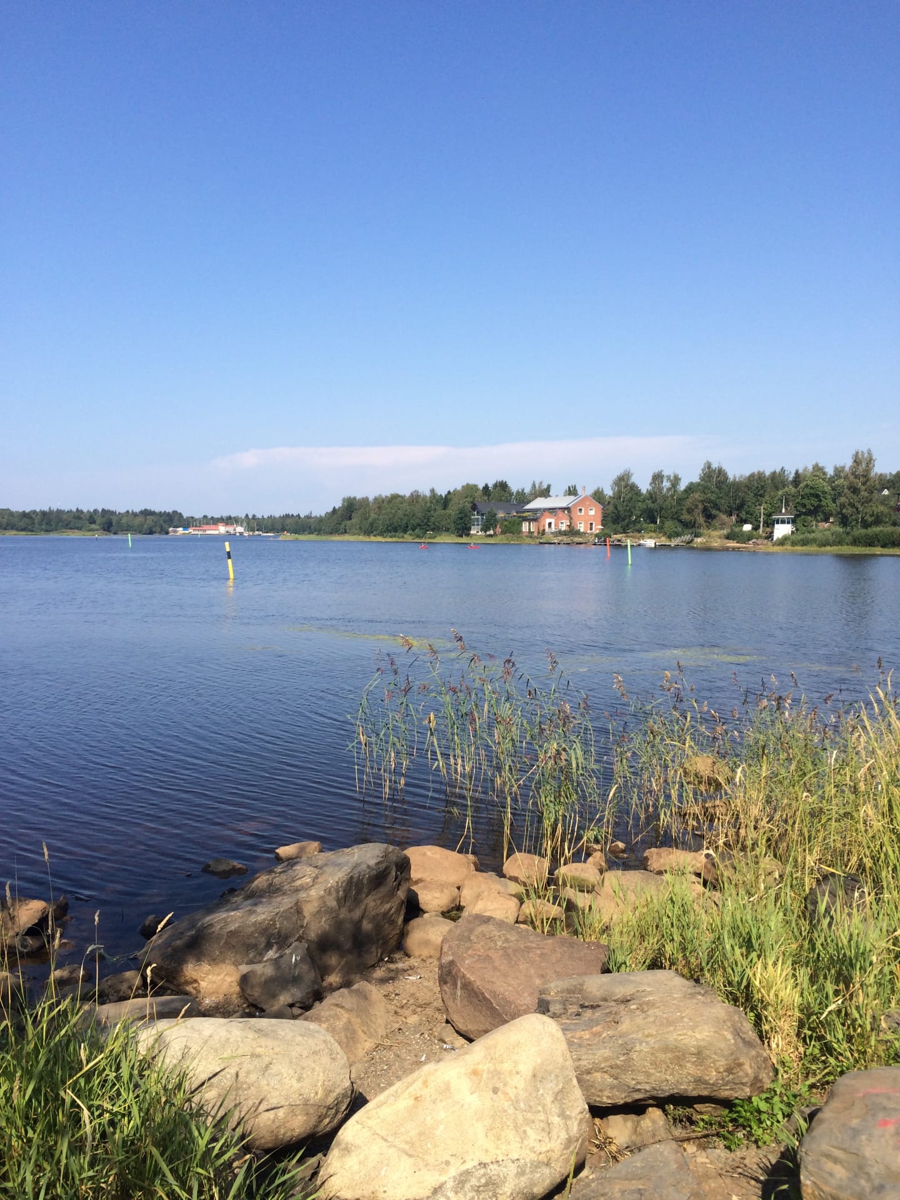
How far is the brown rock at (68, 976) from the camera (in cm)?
893.8
